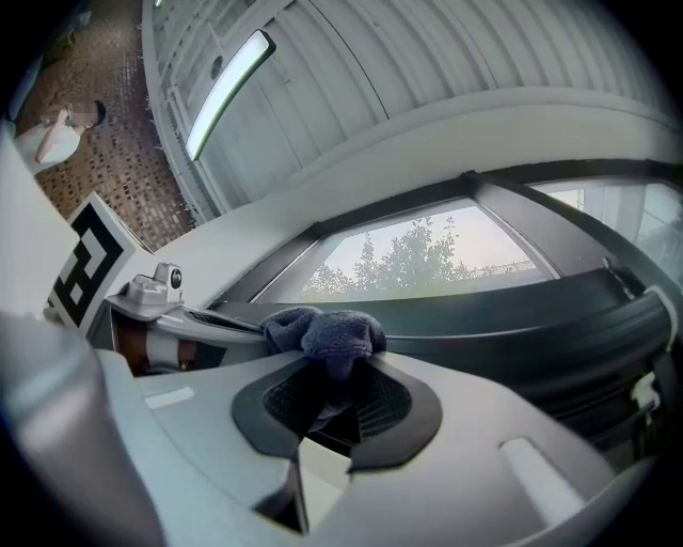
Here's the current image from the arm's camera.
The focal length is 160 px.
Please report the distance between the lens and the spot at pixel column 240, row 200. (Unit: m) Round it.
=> Its depth is about 1.63 m.
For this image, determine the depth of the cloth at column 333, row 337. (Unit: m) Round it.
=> Depth: 0.08 m.
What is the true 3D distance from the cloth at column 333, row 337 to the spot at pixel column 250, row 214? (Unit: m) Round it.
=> Straight line: 0.85 m.
